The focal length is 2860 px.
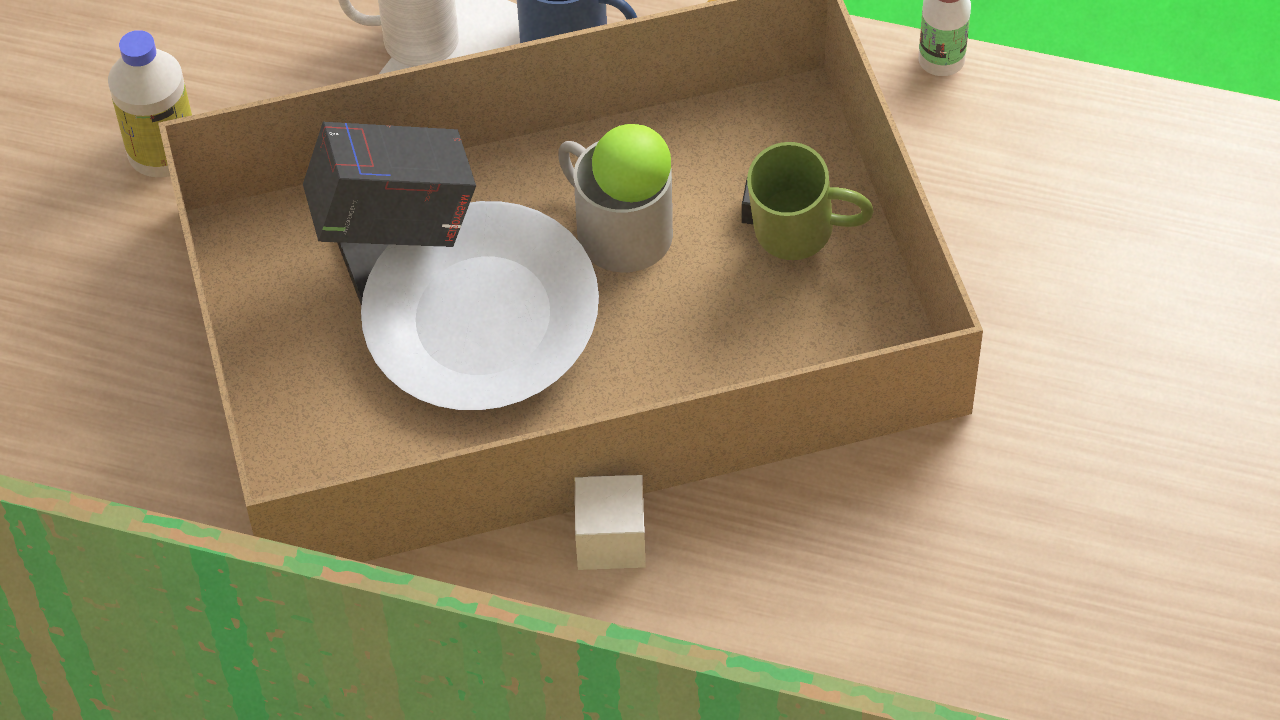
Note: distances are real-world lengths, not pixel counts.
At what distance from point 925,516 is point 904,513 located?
1.7 cm

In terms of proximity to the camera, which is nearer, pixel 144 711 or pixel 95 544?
pixel 95 544

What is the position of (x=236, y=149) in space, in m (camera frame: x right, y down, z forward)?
(-0.350, -0.182, 2.474)

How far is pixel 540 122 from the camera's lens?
2555 mm

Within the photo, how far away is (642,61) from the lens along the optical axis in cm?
252.5

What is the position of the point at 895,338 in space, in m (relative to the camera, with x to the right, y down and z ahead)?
(0.217, -0.018, 2.426)

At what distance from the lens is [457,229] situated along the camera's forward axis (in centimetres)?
241.6

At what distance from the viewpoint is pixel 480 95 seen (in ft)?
8.213

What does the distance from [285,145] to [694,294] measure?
1.247ft

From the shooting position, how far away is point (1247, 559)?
2.297 metres

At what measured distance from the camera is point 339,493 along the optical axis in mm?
2225

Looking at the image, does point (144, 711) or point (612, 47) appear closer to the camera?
point (144, 711)

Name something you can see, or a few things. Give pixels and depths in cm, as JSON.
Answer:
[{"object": "box", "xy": [388, 184], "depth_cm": 235.4}, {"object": "mug", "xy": [797, 201], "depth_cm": 246.7}]

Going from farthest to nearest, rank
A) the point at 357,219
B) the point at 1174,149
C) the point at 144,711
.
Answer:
the point at 1174,149
the point at 357,219
the point at 144,711

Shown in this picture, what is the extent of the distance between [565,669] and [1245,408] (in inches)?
29.49

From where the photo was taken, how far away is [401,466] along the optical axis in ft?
7.292

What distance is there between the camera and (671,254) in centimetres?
248.2

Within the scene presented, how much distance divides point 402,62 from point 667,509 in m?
0.539
